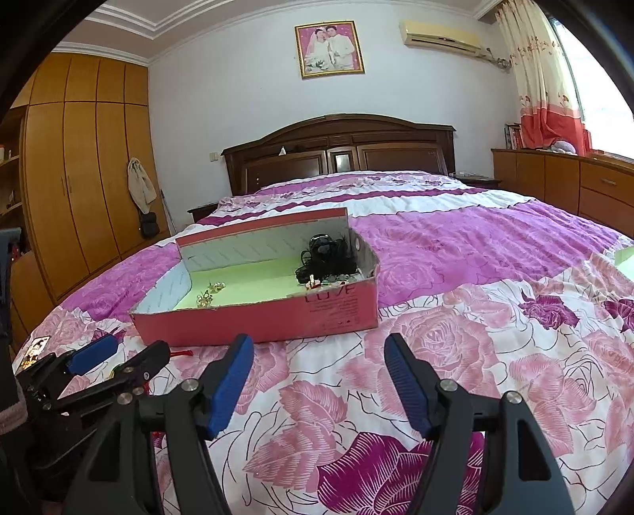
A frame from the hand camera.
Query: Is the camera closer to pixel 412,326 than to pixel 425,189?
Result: yes
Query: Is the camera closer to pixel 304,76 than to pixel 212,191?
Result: yes
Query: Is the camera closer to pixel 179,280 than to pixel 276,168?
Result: yes
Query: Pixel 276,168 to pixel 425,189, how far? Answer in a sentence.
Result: The distance of pixel 276,168 from pixel 425,189 is about 130.7 cm.
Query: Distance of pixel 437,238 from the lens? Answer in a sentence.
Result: The depth at pixel 437,238 is 38.2 cm.
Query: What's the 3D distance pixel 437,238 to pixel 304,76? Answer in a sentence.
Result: Taking depth into account, pixel 437,238 and pixel 304,76 are 208.5 cm apart.
